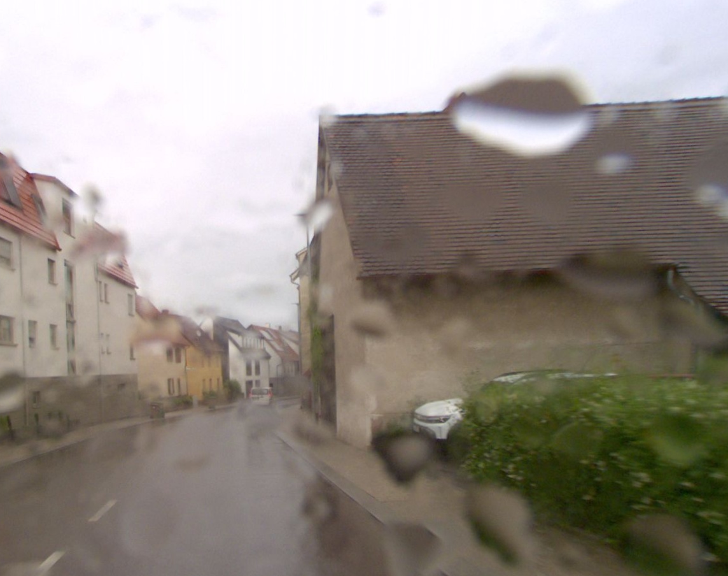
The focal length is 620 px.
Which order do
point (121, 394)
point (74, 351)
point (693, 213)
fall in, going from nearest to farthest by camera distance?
point (693, 213)
point (74, 351)
point (121, 394)

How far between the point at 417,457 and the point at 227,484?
4.71 metres

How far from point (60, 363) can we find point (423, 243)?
711 inches

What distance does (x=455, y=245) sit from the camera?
15753 mm

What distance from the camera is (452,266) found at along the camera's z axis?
49.8ft

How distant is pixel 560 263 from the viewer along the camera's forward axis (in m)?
15.6

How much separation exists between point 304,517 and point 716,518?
4.21 metres

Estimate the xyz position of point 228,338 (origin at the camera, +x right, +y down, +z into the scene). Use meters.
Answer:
(-17.50, 6.19, 77.19)

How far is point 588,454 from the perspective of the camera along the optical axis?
5765 mm

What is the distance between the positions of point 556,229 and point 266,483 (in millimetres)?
9957

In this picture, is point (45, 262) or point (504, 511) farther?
point (45, 262)

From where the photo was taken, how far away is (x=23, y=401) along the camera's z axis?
21.2m

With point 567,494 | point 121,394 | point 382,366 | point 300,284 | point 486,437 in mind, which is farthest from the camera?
point 300,284

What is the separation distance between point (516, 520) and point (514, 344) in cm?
905

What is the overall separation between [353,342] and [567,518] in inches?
395

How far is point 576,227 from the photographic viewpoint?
1671cm

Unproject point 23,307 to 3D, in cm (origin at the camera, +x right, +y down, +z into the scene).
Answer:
(-1314, 55, 2187)

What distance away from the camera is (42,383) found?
23322mm

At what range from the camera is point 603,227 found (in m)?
16.8

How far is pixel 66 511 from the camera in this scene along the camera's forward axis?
7.24 meters

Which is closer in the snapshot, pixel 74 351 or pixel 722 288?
pixel 722 288

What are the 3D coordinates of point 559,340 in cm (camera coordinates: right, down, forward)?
(432, 131, 1593)

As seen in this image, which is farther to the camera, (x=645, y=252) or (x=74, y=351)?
(x=74, y=351)
